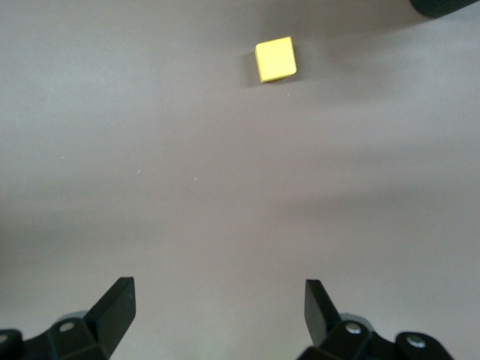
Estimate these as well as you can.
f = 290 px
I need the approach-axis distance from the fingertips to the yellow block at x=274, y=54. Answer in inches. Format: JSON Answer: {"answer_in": 10.4}
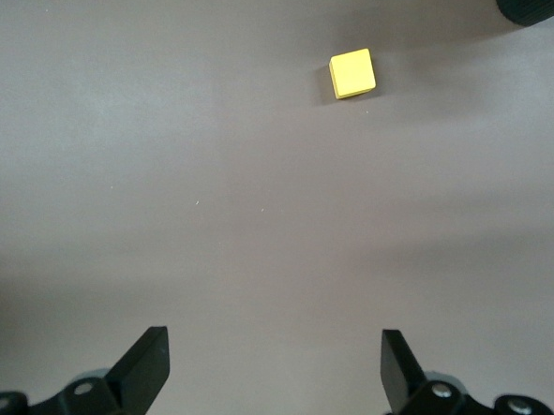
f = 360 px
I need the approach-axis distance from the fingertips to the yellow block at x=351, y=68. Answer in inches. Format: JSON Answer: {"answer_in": 12.6}
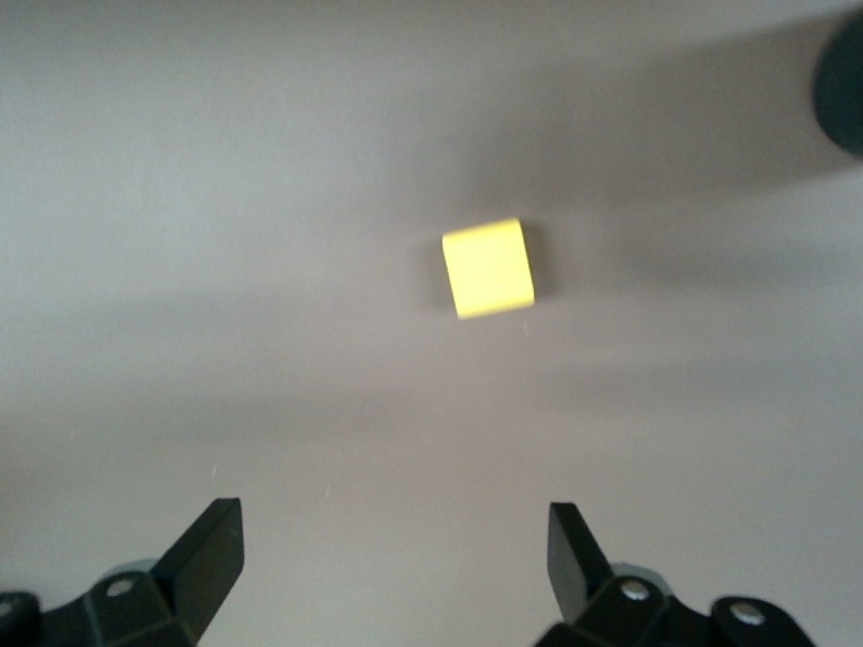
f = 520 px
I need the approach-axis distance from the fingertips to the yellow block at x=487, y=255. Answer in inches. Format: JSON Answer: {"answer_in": 6.4}
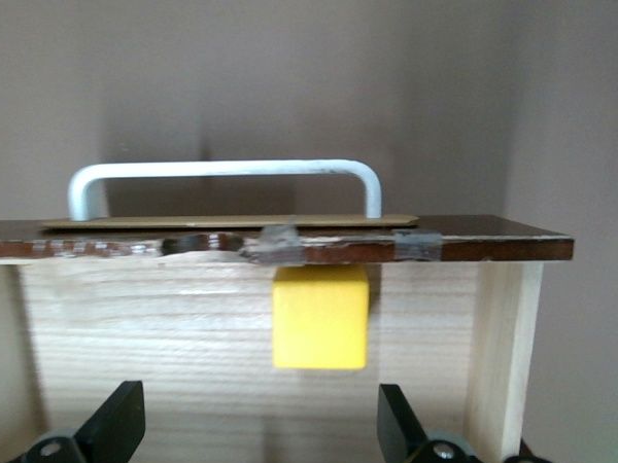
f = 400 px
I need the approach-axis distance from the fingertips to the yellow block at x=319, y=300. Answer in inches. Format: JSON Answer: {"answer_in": 1.8}
